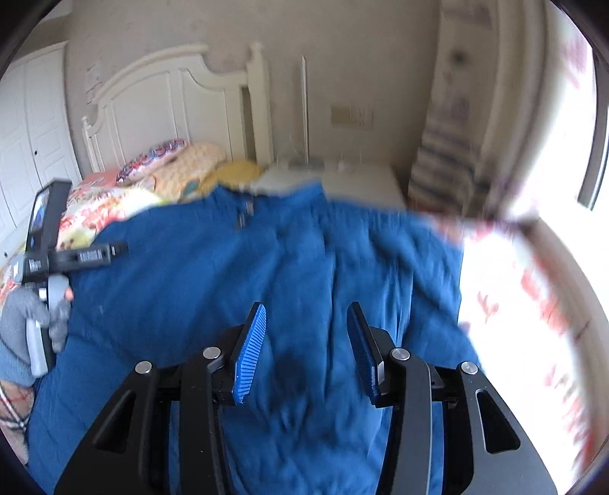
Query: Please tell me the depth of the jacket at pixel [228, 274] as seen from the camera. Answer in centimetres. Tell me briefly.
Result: The jacket at pixel [228, 274] sits about 19.3 cm away.
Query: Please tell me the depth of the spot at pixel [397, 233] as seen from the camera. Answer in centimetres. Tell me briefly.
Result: The spot at pixel [397, 233] sits about 25.3 cm away.
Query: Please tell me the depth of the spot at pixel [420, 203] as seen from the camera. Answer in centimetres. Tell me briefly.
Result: The spot at pixel [420, 203] sits about 69.0 cm away.
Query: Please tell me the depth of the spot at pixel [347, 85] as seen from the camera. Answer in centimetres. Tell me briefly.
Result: The spot at pixel [347, 85] sits about 76.4 cm away.
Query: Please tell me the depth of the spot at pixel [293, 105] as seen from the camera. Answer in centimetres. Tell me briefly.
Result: The spot at pixel [293, 105] sits about 85.7 cm away.
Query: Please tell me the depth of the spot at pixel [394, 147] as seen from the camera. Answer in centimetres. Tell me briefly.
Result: The spot at pixel [394, 147] sits about 88.6 cm away.
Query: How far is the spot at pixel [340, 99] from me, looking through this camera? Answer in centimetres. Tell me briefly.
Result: The spot at pixel [340, 99] sits about 80.9 cm away.
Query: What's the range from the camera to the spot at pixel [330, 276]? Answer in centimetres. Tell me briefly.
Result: The depth is 19.8 cm.
